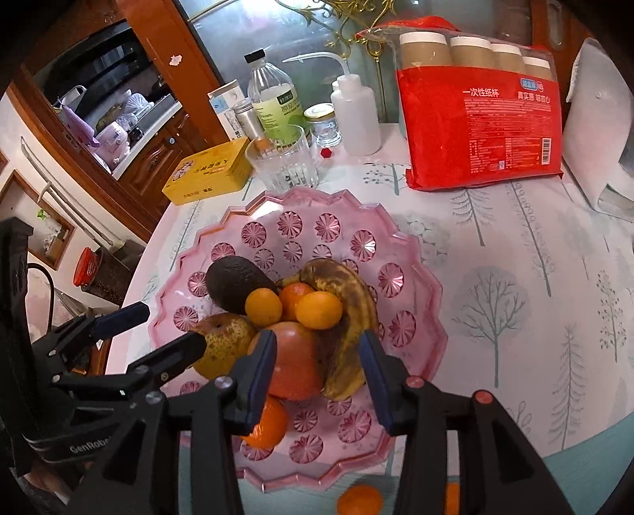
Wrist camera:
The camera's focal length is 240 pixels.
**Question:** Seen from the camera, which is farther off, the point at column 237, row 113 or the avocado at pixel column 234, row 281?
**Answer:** point at column 237, row 113

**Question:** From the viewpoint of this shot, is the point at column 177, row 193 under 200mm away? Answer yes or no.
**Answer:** No.

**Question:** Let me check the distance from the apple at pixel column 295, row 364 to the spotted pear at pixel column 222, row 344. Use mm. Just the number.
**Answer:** 67

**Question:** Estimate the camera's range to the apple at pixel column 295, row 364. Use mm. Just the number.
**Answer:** 168

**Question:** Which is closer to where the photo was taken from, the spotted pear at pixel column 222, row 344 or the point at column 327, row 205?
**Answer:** spotted pear at pixel column 222, row 344

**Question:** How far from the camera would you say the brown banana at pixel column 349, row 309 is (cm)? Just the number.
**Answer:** 19.0

